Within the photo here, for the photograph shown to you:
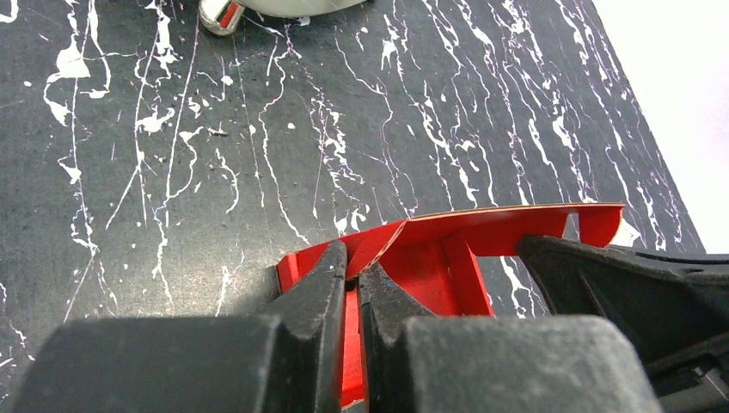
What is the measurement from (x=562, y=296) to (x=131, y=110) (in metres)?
0.248

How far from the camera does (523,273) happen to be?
313 mm

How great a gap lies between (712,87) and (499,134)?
15.71 inches

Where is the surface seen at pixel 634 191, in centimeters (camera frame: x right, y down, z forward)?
(34.3, -2.3, 45.6)

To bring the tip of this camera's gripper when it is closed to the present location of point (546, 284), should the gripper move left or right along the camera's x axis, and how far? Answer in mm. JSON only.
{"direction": "right", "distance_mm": 100}

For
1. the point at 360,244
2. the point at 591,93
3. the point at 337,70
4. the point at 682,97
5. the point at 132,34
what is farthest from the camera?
the point at 682,97

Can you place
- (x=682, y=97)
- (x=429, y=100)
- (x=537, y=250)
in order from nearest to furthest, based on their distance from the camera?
(x=537, y=250) < (x=429, y=100) < (x=682, y=97)

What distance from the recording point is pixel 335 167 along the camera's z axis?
255 millimetres

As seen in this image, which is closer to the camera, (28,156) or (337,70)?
(28,156)

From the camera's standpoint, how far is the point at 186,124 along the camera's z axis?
215 mm

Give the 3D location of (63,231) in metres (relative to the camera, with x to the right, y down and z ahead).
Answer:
(-0.137, 0.010, 0.171)

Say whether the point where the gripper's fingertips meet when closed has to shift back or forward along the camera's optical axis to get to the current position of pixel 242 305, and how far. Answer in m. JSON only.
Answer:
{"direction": "forward", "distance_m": 0.049}

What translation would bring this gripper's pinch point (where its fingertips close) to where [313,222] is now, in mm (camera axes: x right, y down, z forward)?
(-26, -10, 85)

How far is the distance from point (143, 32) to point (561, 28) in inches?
20.30

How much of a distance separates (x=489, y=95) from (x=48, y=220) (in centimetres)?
36.0

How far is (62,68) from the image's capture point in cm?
19.2

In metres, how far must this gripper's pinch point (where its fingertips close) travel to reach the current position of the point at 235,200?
0.097

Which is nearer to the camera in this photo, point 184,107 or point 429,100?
point 184,107

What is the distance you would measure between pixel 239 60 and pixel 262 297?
15.4 centimetres

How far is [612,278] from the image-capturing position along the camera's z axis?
163 mm

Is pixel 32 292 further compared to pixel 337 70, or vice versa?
pixel 337 70

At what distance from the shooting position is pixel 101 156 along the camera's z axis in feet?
0.618

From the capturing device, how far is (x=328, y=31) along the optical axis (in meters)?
0.292

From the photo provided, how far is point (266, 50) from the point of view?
258 millimetres

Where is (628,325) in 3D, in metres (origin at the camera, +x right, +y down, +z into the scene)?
(0.116, 0.049, 0.157)

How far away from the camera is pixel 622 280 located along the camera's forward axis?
159mm

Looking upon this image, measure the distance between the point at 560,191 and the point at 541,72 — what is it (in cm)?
15.6
